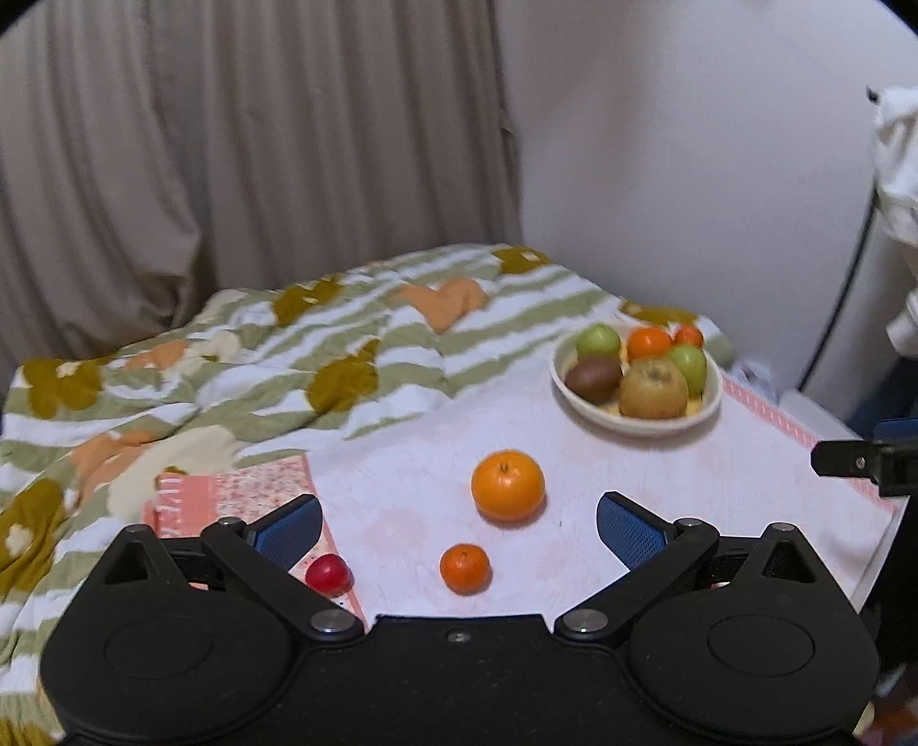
If a cloth is pulled across the picture starting from the right edge, which gets covered first: the red fruit near <330, 573> or the large orange near <508, 482>? the large orange
Of the two ends of the x-interval covering the large orange near <508, 482> and the red fruit near <330, 573>, which, right or left, is set by the red fruit near <330, 573>? left
